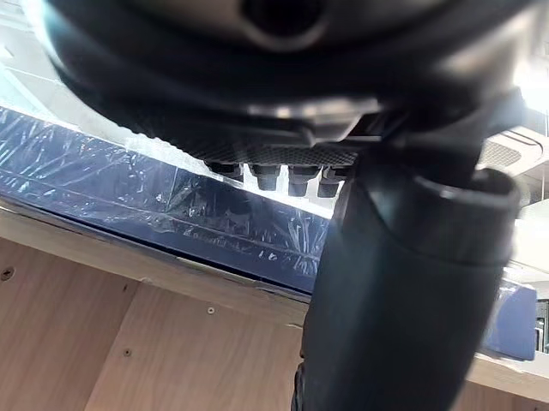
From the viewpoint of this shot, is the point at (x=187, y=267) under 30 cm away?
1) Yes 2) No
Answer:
1
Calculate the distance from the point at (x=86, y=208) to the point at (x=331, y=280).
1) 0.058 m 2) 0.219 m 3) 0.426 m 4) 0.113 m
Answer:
4
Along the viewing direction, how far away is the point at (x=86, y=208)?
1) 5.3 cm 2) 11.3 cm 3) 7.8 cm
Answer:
2
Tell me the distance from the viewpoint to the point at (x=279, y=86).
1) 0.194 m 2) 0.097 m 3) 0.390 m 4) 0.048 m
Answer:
4
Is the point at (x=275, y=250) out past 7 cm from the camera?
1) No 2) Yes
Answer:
2
